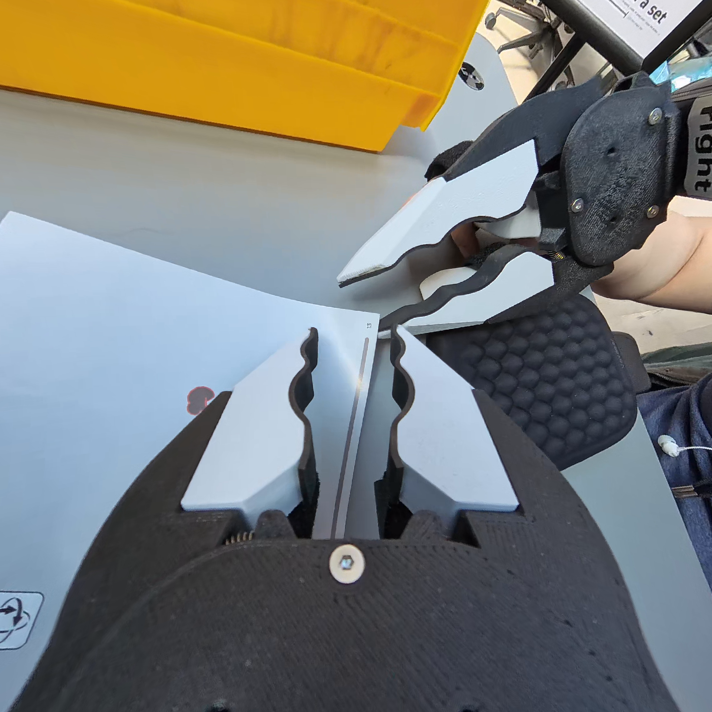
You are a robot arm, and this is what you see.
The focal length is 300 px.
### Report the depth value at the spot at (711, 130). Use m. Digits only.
0.118

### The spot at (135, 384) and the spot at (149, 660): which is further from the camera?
spot at (135, 384)

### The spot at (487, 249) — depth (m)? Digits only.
0.182

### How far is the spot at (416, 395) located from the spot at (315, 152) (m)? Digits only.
0.195

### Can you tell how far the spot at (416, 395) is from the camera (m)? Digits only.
0.091

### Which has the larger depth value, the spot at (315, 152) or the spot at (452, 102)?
spot at (452, 102)

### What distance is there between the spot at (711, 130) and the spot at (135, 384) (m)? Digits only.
0.259

